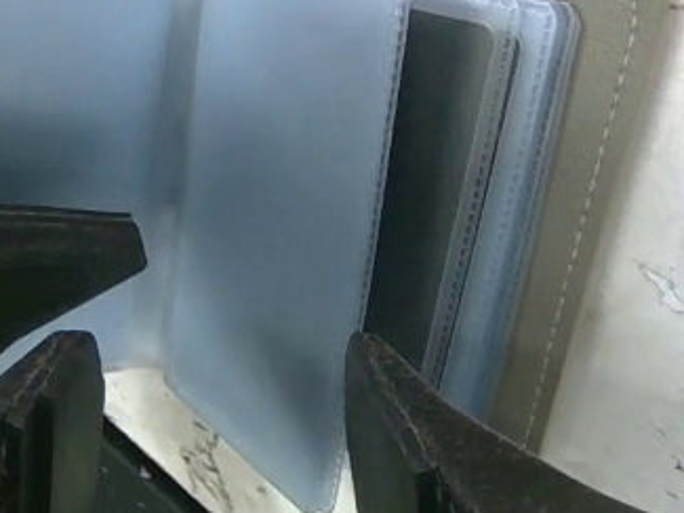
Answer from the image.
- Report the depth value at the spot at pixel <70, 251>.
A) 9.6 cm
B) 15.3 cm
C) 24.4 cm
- B
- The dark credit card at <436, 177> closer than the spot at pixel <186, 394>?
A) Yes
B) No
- A
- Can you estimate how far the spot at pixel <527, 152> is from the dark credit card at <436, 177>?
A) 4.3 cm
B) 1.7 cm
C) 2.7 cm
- B
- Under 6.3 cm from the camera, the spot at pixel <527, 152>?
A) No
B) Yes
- A
